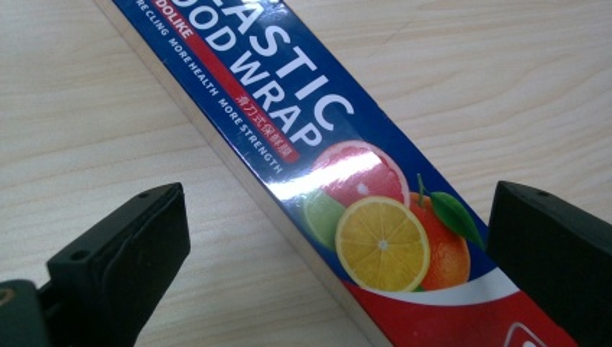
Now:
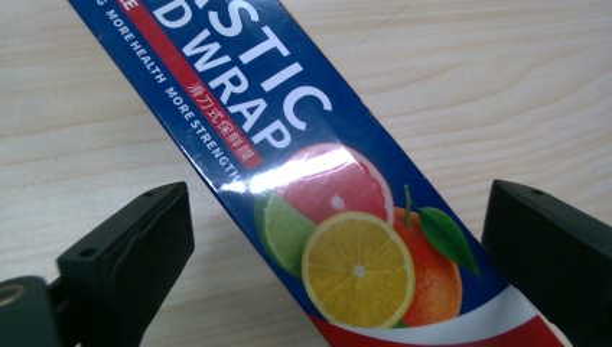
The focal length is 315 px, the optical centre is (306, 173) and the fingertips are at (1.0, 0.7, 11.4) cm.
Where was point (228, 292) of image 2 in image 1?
[263, 278]
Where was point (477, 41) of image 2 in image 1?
[475, 50]
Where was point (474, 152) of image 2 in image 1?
[477, 150]
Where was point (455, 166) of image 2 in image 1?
[460, 163]
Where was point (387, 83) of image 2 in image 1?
[396, 90]
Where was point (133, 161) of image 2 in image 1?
[176, 165]
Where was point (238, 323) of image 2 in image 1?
[273, 305]
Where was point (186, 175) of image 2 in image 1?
[223, 175]
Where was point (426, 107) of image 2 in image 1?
[432, 111]
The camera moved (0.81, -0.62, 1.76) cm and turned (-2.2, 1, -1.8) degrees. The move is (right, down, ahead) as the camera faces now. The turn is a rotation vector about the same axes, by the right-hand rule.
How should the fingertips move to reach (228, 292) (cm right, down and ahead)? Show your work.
Match in image 1: (263, 278)
Lens distortion: small
Without the rotation = (263, 278) rotated by (2.2, -1, 1.8) degrees = (255, 264)
Parallax in y = 264 - 292 = -28 px
Pixels from centre = 264 - 173 = 91 px
Depth = (focal length × move down - pixels from centre × move ahead) / parallax = (315 × (-0.62) - 91 × 1.76) / (-28) = (-195.3 - 160.16) / (-28) = -355.46 / (-28) = 12.7 cm
Right of the camera = (x - centre x) × depth / focal length = (228 - 306) × 12.7 / 315 = -3.1 cm
Down from the camera = (y - centre y) × depth / focal length = (292 - 173) × 12.7 / 315 = 4.8 cm
Offset = (right, down, depth) - fingertips = (-3.1, 4.8, 12.7) - (1.0, 0.7, 11.4) = (-4.1, 4.1, 1.3) cm
Between the fingers? no
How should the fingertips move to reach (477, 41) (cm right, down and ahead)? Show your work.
Match in image 1: (475, 50)
Lens distortion: small
Without the rotation = (475, 50) rotated by (2.2, -1, 1.8) degrees = (475, 42)
Parallax in x = 475 - 477 = -2 px, too small to triangulate
Depth ≈ 17.3 cm
Right of the camera ≈ 9.5 cm
Down from the camera ≈ -7.4 cm
Offset = (right, down, depth) - fingertips = (9.5, -7.4, 17.3) - (1.0, 0.7, 11.4) = (8.5, -8.1, 5.9) cm
Between the fingers? no
